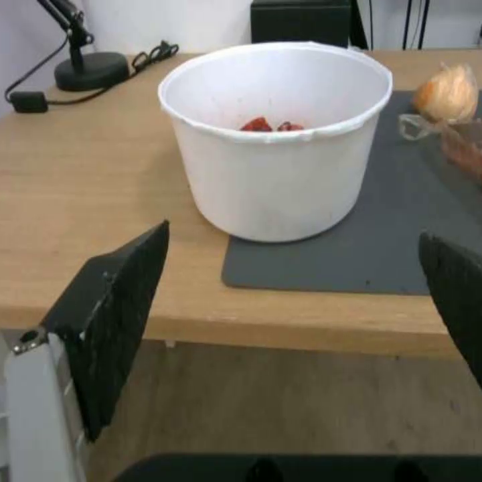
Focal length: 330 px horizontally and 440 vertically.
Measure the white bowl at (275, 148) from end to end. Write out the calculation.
Real span ≈ 22.0 cm
Edges: (275, 43), (275, 241)
Span in the image = 241 − 43 = 198 px
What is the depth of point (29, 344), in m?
0.072
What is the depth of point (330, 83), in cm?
39.3
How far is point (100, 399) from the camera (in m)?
0.082
